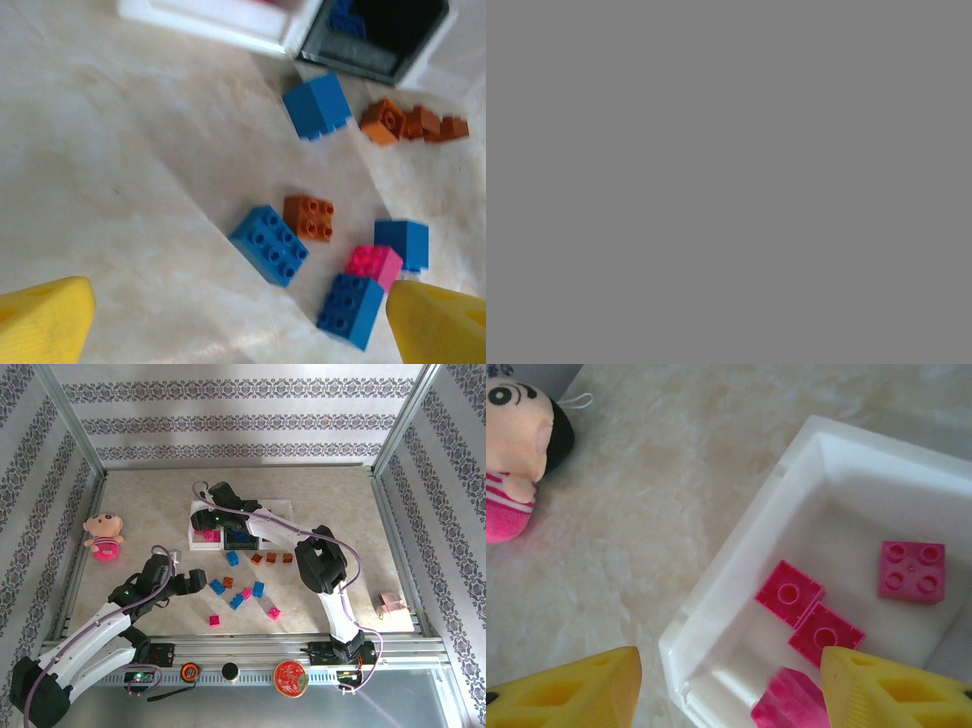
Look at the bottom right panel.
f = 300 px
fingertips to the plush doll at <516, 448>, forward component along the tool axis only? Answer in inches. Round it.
9

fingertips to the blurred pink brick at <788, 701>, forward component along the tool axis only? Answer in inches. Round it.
1

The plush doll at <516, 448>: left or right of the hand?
left

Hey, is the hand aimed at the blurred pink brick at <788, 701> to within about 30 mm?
no

